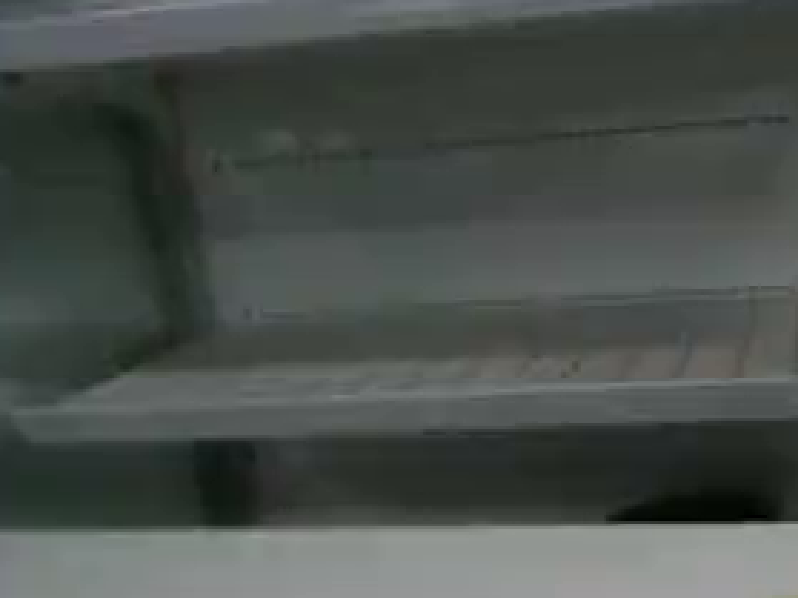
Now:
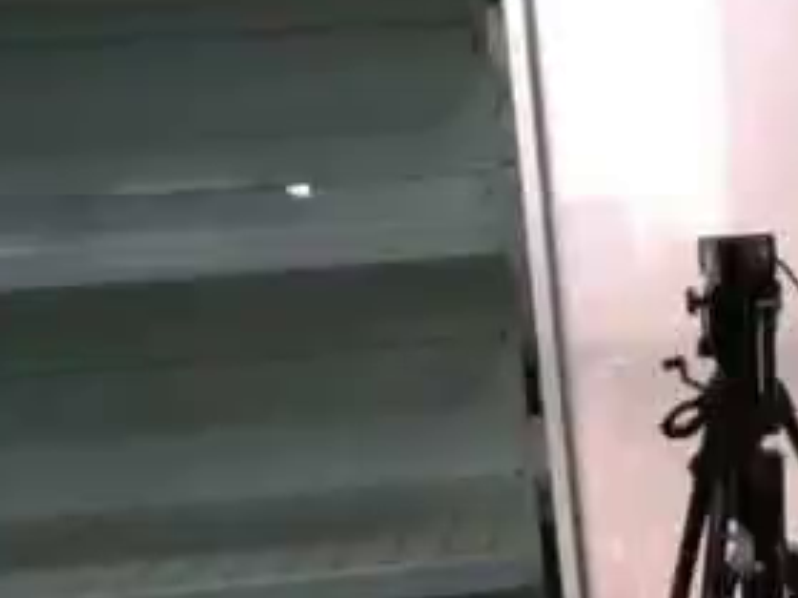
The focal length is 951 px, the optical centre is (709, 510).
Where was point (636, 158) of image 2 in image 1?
out of view
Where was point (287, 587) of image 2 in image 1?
[570, 398]
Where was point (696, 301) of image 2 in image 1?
out of view
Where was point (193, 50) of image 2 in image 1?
out of view
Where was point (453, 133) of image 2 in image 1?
out of view
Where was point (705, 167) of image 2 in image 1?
out of view
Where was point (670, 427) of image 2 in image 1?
out of view
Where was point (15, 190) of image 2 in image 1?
out of view
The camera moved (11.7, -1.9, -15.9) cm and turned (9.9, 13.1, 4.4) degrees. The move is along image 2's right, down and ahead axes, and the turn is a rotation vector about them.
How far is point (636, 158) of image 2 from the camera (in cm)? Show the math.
In image 1: out of view, so can't triangulate
Estimated depth ≈ 149.1 cm
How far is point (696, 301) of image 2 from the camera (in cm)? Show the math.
In image 1: out of view, so can't triangulate
Estimated depth ≈ 118.7 cm
